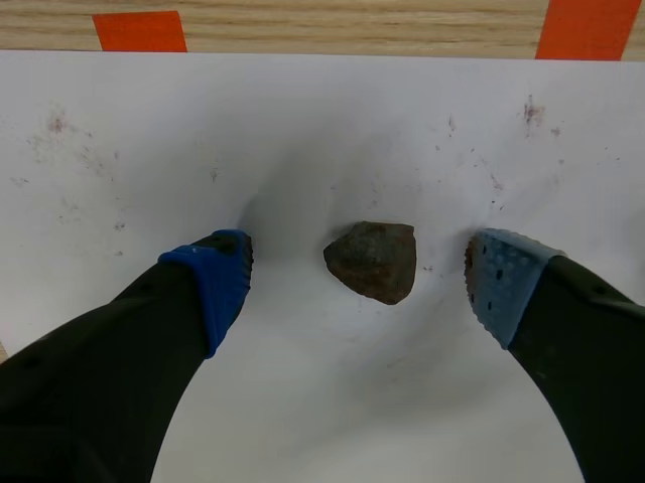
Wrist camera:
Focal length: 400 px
**Question:** What distance is the small dark brown lumpy mineral from the camera at? Use mm. Just the number.
**Answer:** 98

**Question:** teleop here, will the small dark brown lumpy mineral fit between the pads at 41 mm open?
**Answer:** yep

**Question:** Compute the norm of the vector from the small dark brown lumpy mineral at pixel (372,262) to the white paper sheet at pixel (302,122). Use mm. Just the number.
**Answer:** 40

**Question:** Please report the distance between the lens and the white paper sheet. Use mm. Just the number.
**Answer:** 101

